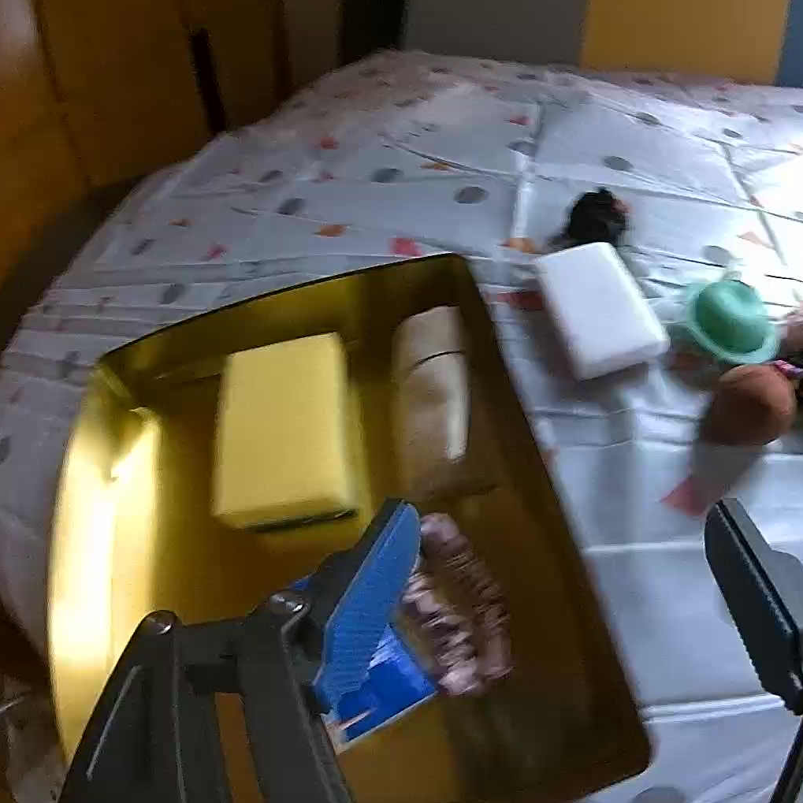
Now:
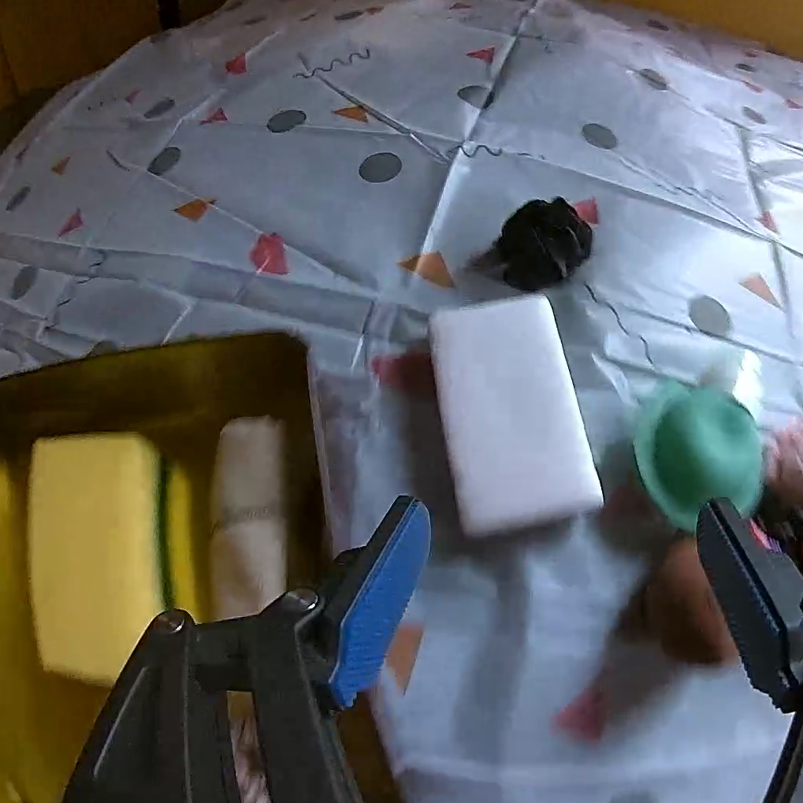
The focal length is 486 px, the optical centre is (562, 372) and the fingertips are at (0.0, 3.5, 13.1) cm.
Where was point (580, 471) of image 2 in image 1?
[649, 326]
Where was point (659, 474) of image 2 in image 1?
[703, 329]
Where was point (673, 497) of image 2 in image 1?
[716, 343]
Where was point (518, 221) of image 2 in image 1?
[577, 208]
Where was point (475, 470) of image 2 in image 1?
[581, 333]
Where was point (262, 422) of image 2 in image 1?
[438, 310]
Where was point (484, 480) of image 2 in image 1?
[587, 338]
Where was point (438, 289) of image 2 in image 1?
[531, 255]
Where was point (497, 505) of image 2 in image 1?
[599, 351]
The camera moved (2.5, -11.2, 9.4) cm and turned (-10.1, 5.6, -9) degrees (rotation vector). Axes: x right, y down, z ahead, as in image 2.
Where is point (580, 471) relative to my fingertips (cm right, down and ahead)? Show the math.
In image 1: (649, 326)
Lens distortion: small
With the camera's turn undone = (649, 326) rotated by (10.1, -5.6, 9) degrees = (616, 250)
Shift in y = 250 - 471 = -221 px
Pixels from centre = 250 - 372 = -122 px
Depth = (focal length * move down - pixels from centre * move ahead) / shift = (486 * (-11.2) - (-122) * 9.4) / (-221) = (-5443.2 - (-1146.8)) / (-221) = -4296.4 / (-221) = 19.4 cm
Right of the camera = (x - centre x) * depth / focal length = (580 - 562) * 19.4 / 486 = 0.7 cm
Down from the camera = (y - centre y) * depth / focal length = (471 - 372) * 19.4 / 486 = 4.0 cm
From the fingertips = (right, down, depth) - fingertips = (0.7, 4.0, 19.4) - (0.0, 3.5, 13.1) = (0.7, 0.5, 6.3) cm
If I closed now, would that point be between the fingertips? no
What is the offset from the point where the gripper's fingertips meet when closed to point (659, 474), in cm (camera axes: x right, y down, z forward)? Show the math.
In image 1: (703, 329)
Lens distortion: small
With the camera's turn undone = (703, 329) rotated by (10.1, -5.6, 9) degrees = (668, 262)
Shift in y = 262 - 474 = -212 px
Pixels from centre = 262 - 372 = -110 px
Depth = (focal length * move down - pixels from centre * move ahead) / shift = (486 * (-11.2) - (-110) * 9.4) / (-212) = (-5443.2 - (-1034)) / (-212) = -4409.2 / (-212) = 20.8 cm
Right of the camera: about 4.3 cm
Down from the camera: about 4.5 cm
From the fingertips = (right, down, depth) - fingertips = (4.3, 4.5, 20.8) - (0.0, 3.5, 13.1) = (4.3, 1.0, 7.7) cm
If I closed now, would that point be between the fingertips? no
